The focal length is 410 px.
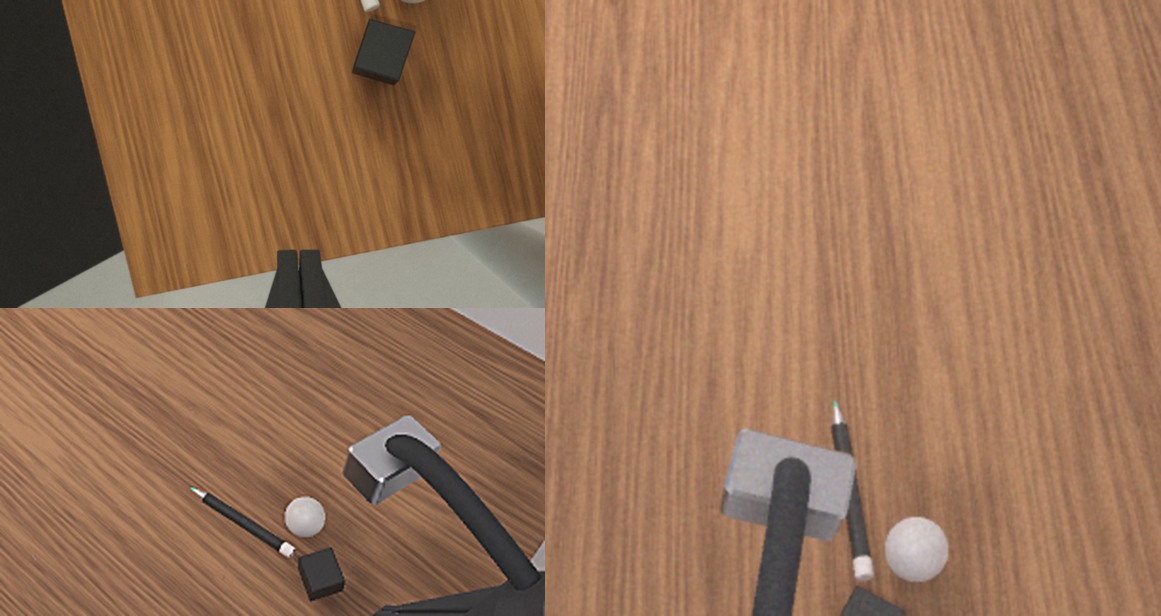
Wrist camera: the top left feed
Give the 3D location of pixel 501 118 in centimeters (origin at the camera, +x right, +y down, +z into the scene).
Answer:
(19.6, -3.0, 35.2)

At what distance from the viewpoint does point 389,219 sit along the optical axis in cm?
37.0

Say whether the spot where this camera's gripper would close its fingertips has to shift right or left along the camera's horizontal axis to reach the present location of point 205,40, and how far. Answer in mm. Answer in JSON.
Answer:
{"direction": "left", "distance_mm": 72}

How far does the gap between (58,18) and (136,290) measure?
2.026 feet

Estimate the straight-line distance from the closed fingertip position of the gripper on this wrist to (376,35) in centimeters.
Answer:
25.1

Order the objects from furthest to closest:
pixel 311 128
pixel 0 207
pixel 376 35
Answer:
pixel 0 207, pixel 311 128, pixel 376 35

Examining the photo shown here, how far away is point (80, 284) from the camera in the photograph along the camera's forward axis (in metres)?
1.106

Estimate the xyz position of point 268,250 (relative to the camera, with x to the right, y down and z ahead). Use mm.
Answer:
(-4, 91, 388)

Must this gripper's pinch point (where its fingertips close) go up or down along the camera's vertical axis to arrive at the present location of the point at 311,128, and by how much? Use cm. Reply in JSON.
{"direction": "up", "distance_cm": 6.1}

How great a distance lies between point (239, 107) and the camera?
0.386 meters

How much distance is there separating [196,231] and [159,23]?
0.203 metres

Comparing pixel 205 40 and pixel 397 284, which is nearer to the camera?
pixel 205 40

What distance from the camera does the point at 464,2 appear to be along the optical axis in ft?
1.155

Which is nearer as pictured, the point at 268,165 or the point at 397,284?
the point at 268,165

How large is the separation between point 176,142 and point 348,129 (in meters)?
0.164

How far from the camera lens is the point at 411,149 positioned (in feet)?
1.194

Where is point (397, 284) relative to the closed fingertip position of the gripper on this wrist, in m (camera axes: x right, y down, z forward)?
(0.289, 0.274, 0.844)

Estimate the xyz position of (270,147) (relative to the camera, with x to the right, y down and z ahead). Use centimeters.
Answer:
(-0.2, -0.6, 38.3)

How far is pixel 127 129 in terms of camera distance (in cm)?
40.5

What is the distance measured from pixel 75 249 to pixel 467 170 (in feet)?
2.008

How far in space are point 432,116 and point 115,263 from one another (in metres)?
0.970

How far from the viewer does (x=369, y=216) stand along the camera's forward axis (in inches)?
14.65

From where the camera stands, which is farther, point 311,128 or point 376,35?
point 311,128

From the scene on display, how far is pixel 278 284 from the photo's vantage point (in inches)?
4.65

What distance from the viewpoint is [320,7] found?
0.371 metres

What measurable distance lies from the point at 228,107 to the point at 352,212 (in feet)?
0.497

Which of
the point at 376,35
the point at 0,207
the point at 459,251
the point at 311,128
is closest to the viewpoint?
the point at 376,35
